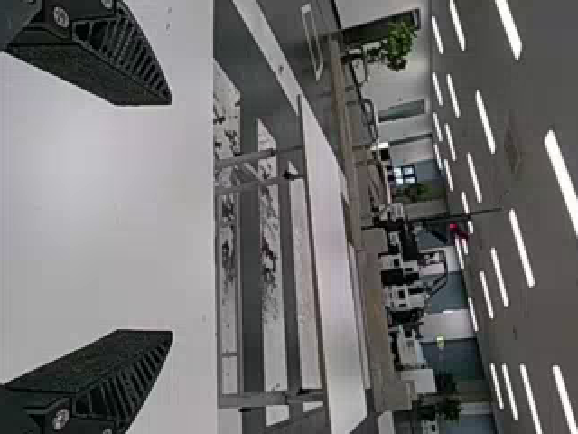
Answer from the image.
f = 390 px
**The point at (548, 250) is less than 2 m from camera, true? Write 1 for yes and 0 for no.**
0

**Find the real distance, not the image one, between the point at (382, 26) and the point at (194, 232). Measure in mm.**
10349 mm

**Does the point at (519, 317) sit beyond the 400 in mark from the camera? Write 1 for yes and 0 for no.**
0

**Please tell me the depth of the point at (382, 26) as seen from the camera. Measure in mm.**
9477 mm

